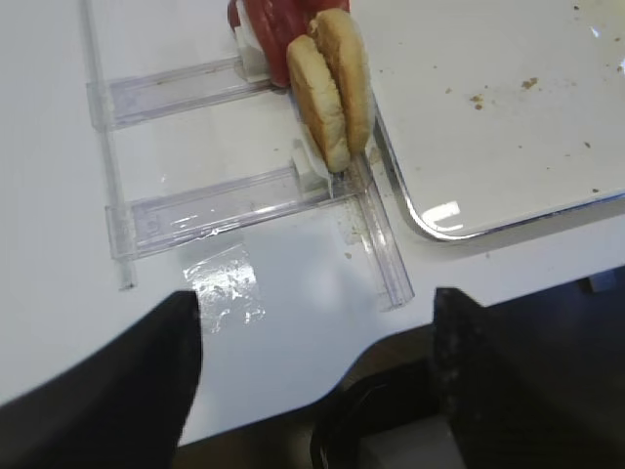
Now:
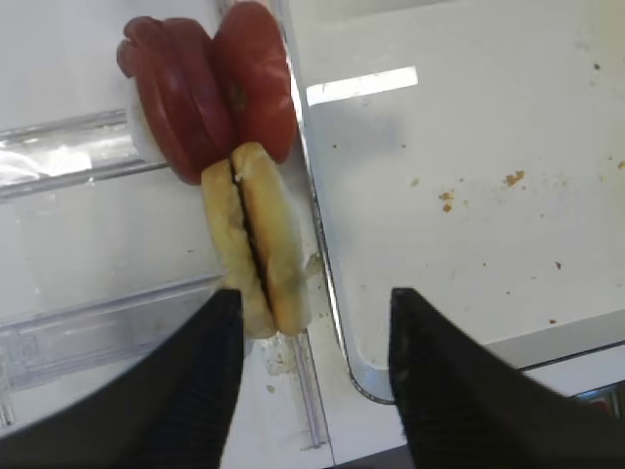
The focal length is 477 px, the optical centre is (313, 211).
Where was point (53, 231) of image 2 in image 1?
[177, 138]
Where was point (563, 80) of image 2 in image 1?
[551, 18]
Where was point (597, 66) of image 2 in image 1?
[576, 7]
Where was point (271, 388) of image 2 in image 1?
[349, 255]
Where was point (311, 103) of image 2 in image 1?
hidden
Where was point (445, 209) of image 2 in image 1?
[477, 108]
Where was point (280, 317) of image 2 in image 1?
[351, 104]
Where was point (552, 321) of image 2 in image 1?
[594, 190]
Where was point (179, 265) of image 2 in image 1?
[268, 159]
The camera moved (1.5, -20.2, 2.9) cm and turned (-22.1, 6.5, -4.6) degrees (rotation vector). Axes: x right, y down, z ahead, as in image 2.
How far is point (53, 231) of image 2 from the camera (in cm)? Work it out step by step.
In image 1: (177, 138)
Lens distortion: small
With the camera's turn undone = (177, 138) rotated by (22.1, -6.5, 4.6) degrees = (104, -98)
Disparity in y = -98 − 231 = -329 px
Pixels from centre = -98 − 211 = -309 px
Depth = (focal length × move down − pixels from centre × move ahead) ÷ disparity = (477 × (-20.2) − (-309) × 2.9) ÷ (-329) = (-9635.4 − (-896.1)) ÷ (-329) = -8739.3 ÷ (-329) = 26.6 cm
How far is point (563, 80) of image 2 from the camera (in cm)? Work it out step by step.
In image 1: (551, 18)
Lens distortion: small
With the camera's turn undone = (551, 18) rotated by (22.1, -6.5, 4.6) degrees = (565, -204)
Disparity in y = -204 − 80 = -284 px
Pixels from centre = -204 − 211 = -415 px
Depth = (focal length × move down − pixels from centre × move ahead) ÷ disparity = (477 × (-20.2) − (-415) × 2.9) ÷ (-284) = (-9635.4 − (-1203.5)) ÷ (-284) = -8431.9 ÷ (-284) = 29.7 cm
